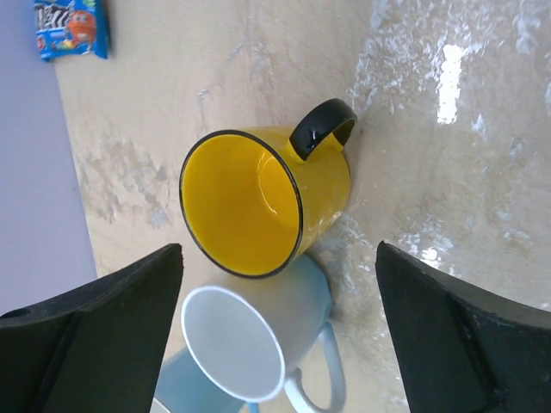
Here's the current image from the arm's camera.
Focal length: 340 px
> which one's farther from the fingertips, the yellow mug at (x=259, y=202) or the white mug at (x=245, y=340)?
the white mug
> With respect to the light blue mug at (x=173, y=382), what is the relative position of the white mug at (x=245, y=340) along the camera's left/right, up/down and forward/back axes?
right by 0.057 metres, then up by 0.031 metres, then forward by 0.007 metres
